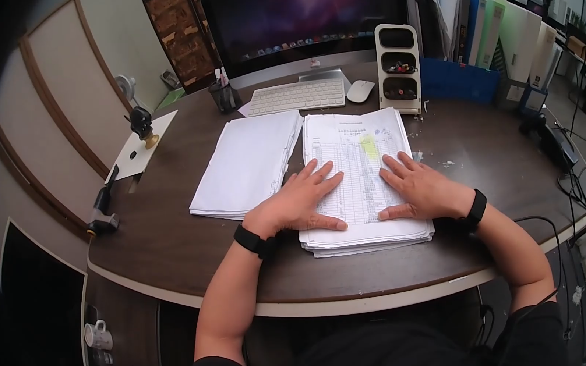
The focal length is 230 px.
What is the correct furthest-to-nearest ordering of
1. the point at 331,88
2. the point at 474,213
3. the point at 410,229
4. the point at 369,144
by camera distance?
the point at 331,88 > the point at 369,144 > the point at 410,229 > the point at 474,213

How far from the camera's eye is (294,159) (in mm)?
491

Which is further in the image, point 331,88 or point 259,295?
point 331,88

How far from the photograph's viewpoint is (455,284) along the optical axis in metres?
0.269

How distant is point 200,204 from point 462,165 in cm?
56.3

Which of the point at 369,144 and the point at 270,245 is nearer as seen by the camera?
the point at 270,245

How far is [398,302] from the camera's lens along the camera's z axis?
286 mm

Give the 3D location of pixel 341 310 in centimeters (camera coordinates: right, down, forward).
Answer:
(6.9, 19.7, 30.1)

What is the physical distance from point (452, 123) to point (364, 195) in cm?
33.0

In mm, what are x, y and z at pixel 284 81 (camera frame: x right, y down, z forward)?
(-39, -342, 708)

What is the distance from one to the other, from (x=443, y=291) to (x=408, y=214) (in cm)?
14.7

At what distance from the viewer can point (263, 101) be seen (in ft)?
2.061

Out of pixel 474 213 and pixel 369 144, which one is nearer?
pixel 474 213

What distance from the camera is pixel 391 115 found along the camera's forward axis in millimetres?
446

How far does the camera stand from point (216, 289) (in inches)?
11.19

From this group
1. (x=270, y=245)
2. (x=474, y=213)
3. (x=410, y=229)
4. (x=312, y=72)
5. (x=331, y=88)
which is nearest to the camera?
(x=474, y=213)

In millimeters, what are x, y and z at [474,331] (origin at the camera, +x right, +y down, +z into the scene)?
(379, 332, 287)

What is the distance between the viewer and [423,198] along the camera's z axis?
0.294 m

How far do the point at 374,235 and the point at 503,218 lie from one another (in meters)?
0.207

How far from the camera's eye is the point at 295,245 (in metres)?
0.364

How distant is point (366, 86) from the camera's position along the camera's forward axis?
55.7 cm

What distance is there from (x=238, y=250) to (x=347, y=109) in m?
0.434

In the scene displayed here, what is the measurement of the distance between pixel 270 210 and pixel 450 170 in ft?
1.165
